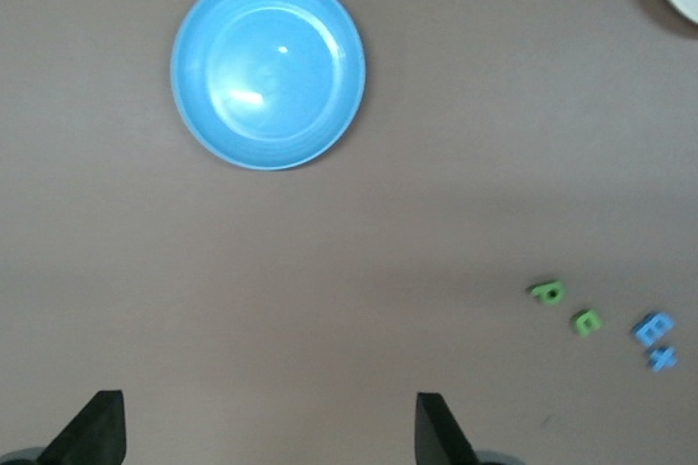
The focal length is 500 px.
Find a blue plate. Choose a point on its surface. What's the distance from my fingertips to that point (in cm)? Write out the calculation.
Where the fingertips would meet: pixel (269, 420), depth ≈ 16.4 cm
Blue plate: pixel (266, 55), depth ≈ 52.1 cm
Forward = object depth − fingertip depth = 52.1 − 16.4 = 35.7 cm
Right of the fingertips ≈ -2.6 cm
Down from the fingertips ≈ -25.1 cm
Total distance = √(forward² + right² + down²) = √(35.7² + (-2.6)² + (-25.1)²) = 43.7 cm
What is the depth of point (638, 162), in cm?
53.4
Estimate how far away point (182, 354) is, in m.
0.591
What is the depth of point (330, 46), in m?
0.515
